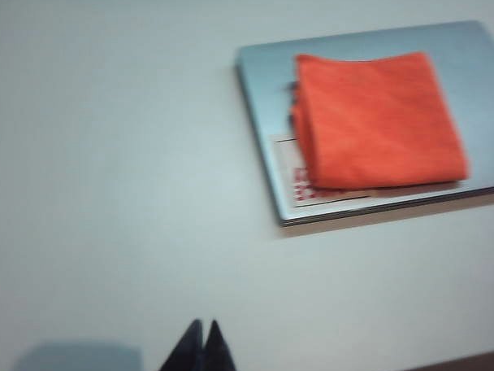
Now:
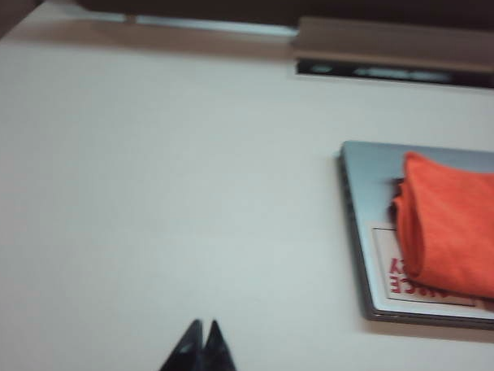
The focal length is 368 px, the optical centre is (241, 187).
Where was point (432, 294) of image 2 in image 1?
[332, 194]
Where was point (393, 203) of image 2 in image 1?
[291, 112]
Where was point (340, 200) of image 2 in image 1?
[244, 116]
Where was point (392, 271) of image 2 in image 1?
[295, 180]
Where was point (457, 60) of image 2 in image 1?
out of view
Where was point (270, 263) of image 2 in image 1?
[187, 199]
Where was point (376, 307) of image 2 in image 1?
[285, 217]
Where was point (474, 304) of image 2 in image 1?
[367, 195]
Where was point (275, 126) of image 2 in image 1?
[166, 41]
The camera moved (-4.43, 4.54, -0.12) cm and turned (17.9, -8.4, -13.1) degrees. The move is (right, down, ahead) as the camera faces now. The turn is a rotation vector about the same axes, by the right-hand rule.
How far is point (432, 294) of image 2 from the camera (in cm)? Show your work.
Same point in image 1: (332, 194)
Lens distortion: small
Corrected for the turn = (332, 194) rotated by (-17.9, 8.4, 13.1) degrees = (382, 347)
Shift in y = 347 − 294 = 53 px
Pixels from centre = 347 − 187 = 160 px
Depth = (focal length × move down − pixels from centre × move ahead) / shift = (368 × 4.54 − 160 × (-0.12)) / 53 = (1670.72 − (-19.2)) / 53 = 1689.92 / 53 = 31.9 cm
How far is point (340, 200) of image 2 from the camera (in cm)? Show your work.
Same point in image 1: (244, 116)
Lens distortion: small
Corrected for the turn = (244, 116) rotated by (-17.9, 8.4, 13.1) degrees = (301, 240)
Shift in y = 240 − 200 = 40 px
Pixels from centre = 240 − 187 = 53 px
Depth = (focal length × move down − pixels from centre × move ahead) / shift = (368 × 4.54 − 53 × (-0.12)) / 40 = (1670.72 − (-6.36)) / 40 = 1677.08 / 40 = 41.9 cm
